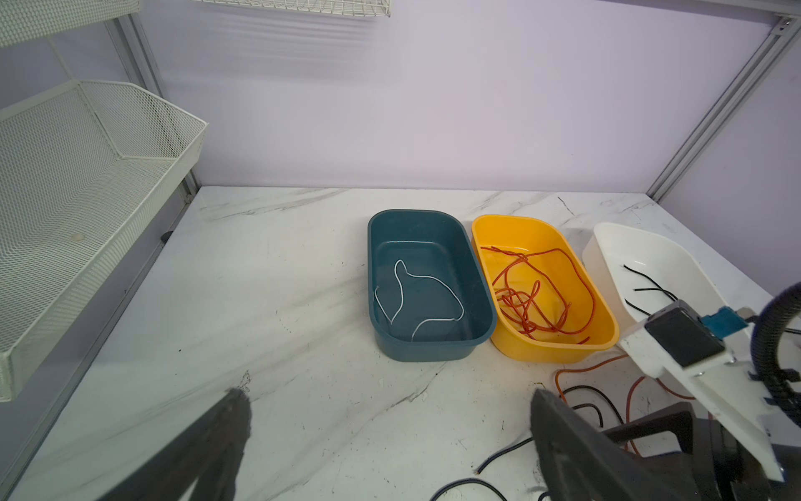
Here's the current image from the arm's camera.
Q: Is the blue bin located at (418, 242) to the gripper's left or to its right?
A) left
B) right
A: B
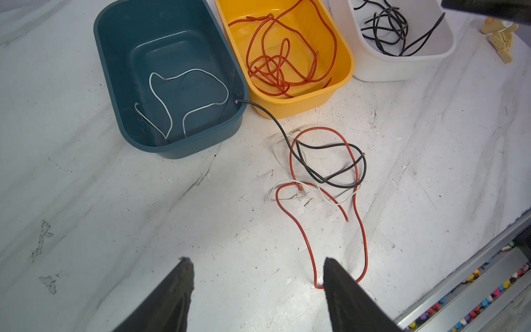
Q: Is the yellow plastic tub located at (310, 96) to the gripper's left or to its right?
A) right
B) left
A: A
